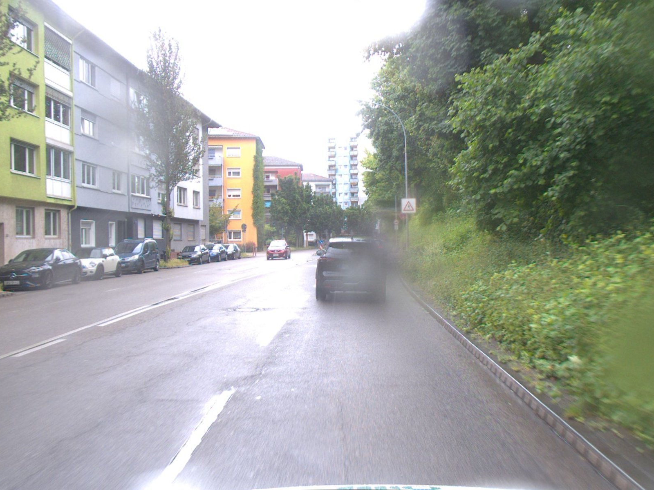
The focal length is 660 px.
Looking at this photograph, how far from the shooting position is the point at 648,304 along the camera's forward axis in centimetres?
548

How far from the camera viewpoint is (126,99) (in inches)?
1813

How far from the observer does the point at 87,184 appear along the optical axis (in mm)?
39657

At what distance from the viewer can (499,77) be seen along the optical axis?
34.8 ft

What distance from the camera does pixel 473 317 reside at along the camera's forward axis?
11.0m

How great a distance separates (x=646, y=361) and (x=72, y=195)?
3662 cm

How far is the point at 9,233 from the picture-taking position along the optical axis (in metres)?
30.8

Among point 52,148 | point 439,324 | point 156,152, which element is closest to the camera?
point 439,324

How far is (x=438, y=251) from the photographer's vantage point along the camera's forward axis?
23.9 meters

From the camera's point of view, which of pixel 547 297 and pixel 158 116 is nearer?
pixel 547 297

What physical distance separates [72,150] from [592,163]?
32.6m

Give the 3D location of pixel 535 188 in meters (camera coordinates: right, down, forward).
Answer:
(3.50, -0.91, 10.95)

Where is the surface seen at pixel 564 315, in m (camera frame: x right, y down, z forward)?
(2.19, 0.62, 6.00)

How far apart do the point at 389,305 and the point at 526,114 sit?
657 centimetres

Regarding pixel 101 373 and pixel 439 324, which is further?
pixel 439 324

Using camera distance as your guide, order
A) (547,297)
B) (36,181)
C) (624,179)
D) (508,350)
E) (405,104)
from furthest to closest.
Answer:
(405,104)
(36,181)
(624,179)
(508,350)
(547,297)

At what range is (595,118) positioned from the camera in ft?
29.5

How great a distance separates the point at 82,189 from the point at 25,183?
7.03 m

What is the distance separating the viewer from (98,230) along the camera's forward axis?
136 feet

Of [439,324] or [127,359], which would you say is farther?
[439,324]

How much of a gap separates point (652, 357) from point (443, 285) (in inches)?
407

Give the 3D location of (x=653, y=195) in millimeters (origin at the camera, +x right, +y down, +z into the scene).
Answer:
(5512, -797, 10932)

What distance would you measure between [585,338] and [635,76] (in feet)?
14.3
